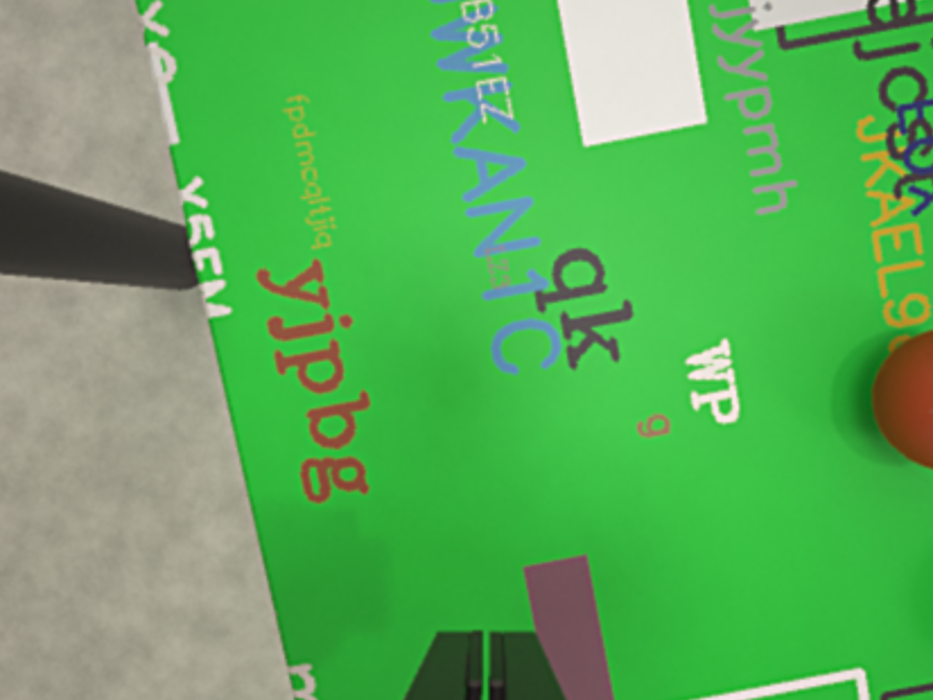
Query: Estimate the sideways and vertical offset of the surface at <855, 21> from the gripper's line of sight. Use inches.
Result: Right 4.4 in; up 5.6 in
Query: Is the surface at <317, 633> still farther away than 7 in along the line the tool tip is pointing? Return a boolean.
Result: False
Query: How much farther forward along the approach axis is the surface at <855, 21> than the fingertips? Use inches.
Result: 4.8 in
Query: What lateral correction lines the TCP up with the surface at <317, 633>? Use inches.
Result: Left 2.2 in
